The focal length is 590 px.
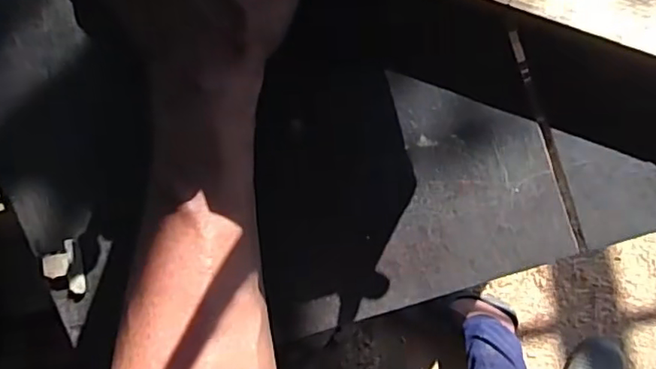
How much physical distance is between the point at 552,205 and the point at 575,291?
91.1cm

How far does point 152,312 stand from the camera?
0.264 meters

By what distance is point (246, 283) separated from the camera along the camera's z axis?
277mm

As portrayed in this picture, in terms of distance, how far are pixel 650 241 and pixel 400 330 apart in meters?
0.517

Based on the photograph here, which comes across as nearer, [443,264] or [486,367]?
[443,264]

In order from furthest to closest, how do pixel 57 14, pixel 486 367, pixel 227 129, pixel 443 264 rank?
pixel 486 367 → pixel 57 14 → pixel 443 264 → pixel 227 129

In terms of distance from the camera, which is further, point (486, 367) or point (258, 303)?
point (486, 367)

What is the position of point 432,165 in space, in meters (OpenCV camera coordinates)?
(0.054, -0.009, 0.294)

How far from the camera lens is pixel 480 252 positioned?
0.291 meters

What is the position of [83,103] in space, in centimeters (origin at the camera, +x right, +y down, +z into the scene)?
(-13.2, -4.3, 34.5)

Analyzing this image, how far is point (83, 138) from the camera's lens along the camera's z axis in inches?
13.75

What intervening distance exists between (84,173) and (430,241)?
198 millimetres

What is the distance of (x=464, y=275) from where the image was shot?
294mm

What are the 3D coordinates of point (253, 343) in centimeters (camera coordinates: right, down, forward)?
(-3.4, 7.4, 27.5)

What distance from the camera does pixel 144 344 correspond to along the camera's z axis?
0.859ft

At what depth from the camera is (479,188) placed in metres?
0.289

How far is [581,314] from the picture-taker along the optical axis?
42.87 inches

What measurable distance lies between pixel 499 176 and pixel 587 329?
37.39 inches

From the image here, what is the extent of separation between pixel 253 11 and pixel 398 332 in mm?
1012

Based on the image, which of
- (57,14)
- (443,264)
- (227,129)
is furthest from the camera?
(57,14)

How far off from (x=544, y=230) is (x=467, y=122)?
0.218ft

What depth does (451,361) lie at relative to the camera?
1190mm

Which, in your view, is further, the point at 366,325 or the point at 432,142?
the point at 366,325
